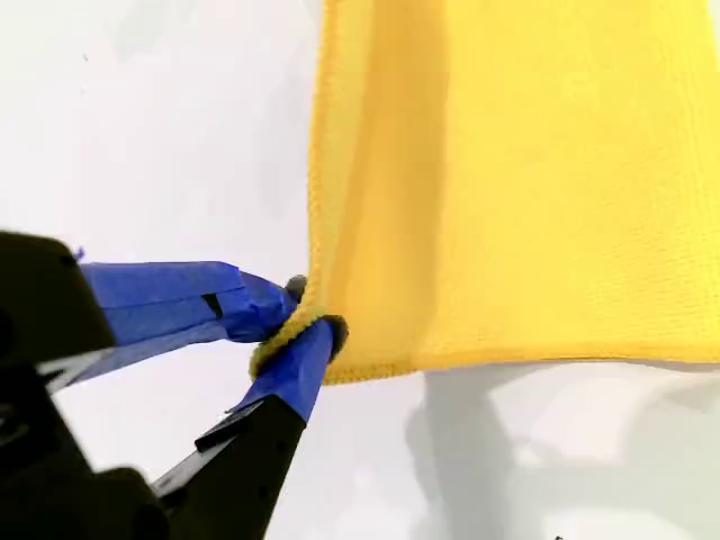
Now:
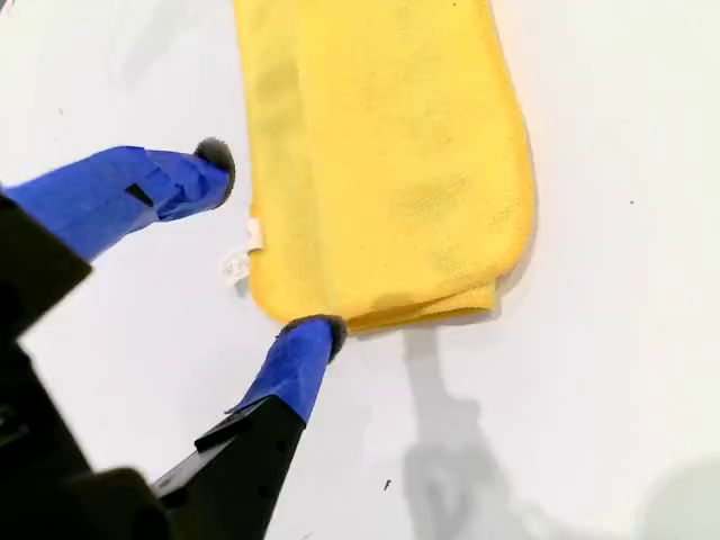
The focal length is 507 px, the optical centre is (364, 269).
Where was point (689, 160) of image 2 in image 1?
out of view
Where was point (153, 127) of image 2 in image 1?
[217, 90]
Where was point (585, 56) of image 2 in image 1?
out of view
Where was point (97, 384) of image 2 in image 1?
[170, 382]
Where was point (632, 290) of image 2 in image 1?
out of view
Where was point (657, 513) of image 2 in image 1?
out of view
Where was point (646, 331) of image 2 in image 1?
out of view
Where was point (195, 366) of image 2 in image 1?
hidden
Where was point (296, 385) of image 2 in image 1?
on the gripper
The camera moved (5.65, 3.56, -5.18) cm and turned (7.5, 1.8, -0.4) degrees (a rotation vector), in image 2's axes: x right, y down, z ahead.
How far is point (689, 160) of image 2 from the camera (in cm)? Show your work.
In image 1: out of view, so can't triangulate
Estimated depth ≈ 17.5 cm
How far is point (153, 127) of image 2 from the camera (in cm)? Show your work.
In image 1: (217, 90)
Lens distortion: small
Without the rotation = (217, 90) rotated by (-7.5, -1.8, 0.4) degrees = (206, 159)
Disparity in x = 206 - 153 = 53 px
Pixels from centre = 206 - 364 = -158 px
Depth = (focal length · move right - pixels from centre · move ahead) / disparity = (507 · 5.65 - (-158) · (-5.18)) / 53 = (2864.55 - 818.44) / 53 = 2046.11 / 53 = 38.6 cm
